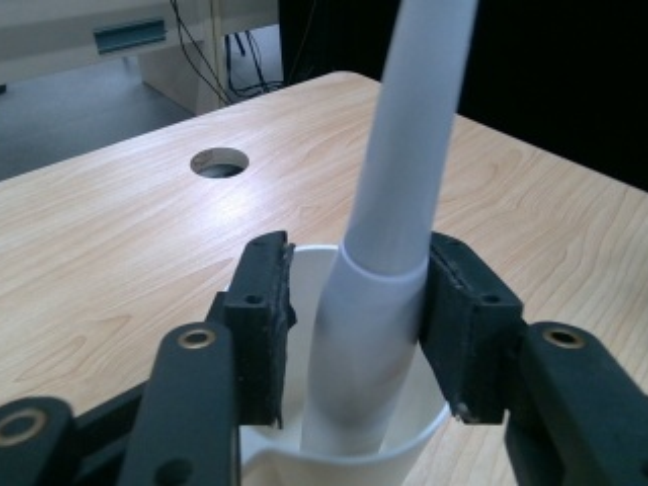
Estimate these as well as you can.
Tell me if the spot at (199, 422) is beyond 10 cm from the camera.
A) No
B) Yes
A
So how far away from us is the spot at (51, 353) in this picture?
A) 22.4 cm
B) 37.2 cm
A
If you stretched a string from the spot at (15, 92) straight to the spot at (51, 353), how long would it be?
A) 200.4 cm
B) 101.3 cm
A
How far is the spot at (325, 140) from where the picture was taken?
A) 6.3 cm
B) 21.9 cm
C) 40.9 cm
D) 11.7 cm
C
